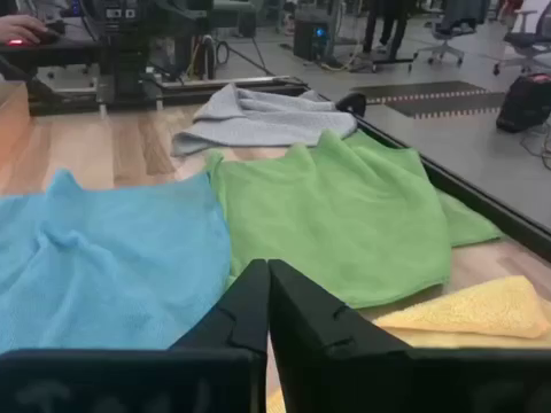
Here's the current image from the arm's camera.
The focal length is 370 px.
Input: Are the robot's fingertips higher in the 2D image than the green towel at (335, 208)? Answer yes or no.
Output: No
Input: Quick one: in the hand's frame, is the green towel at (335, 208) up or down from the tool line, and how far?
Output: Down: 9.3 cm
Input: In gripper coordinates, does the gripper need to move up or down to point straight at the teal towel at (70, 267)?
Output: Down
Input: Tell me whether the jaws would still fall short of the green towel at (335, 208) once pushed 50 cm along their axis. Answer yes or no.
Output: No
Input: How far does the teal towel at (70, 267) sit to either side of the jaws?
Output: Left: 15.9 cm
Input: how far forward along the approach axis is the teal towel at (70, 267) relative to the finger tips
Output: 20.5 cm
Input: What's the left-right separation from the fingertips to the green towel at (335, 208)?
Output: Right: 10.8 cm
